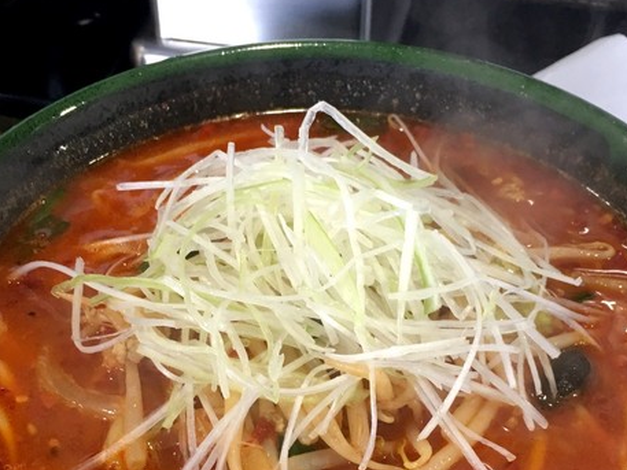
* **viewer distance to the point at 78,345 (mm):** 344
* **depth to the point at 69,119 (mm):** 380
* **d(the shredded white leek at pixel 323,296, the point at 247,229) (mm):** 28
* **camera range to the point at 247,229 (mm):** 344
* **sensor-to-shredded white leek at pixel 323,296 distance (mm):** 331
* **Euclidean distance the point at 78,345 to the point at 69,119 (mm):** 72
